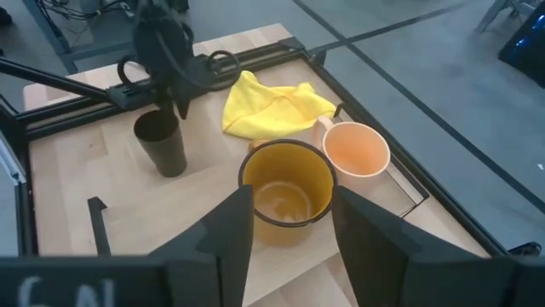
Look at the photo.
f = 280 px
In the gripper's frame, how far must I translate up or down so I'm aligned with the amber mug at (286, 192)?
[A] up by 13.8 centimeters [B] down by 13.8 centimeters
[B] down by 13.8 centimeters

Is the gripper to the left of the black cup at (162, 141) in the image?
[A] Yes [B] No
[B] No

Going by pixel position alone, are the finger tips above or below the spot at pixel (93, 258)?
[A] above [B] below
[A] above

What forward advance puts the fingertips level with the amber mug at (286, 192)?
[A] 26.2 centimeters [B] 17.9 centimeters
[A] 26.2 centimeters

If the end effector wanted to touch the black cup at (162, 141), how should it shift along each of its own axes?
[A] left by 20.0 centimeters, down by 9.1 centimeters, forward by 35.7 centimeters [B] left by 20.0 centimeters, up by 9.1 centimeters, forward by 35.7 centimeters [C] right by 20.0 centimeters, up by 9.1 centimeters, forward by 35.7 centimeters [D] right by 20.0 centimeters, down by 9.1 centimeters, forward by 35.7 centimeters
[A] left by 20.0 centimeters, down by 9.1 centimeters, forward by 35.7 centimeters

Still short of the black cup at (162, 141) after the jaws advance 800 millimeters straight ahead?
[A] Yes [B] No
[B] No

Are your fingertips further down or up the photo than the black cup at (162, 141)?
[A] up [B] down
[B] down

